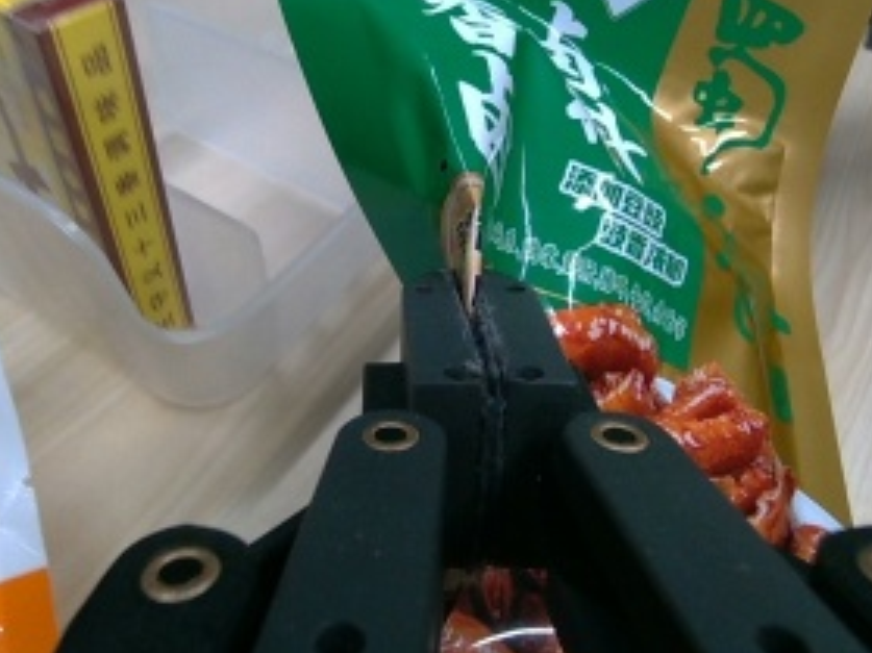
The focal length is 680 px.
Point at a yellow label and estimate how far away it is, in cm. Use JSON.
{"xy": [89, 32], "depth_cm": 14.8}
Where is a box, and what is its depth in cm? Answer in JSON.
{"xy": [289, 276], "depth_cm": 19.4}
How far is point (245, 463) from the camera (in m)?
0.21
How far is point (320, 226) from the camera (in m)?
0.28
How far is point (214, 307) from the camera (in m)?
0.22
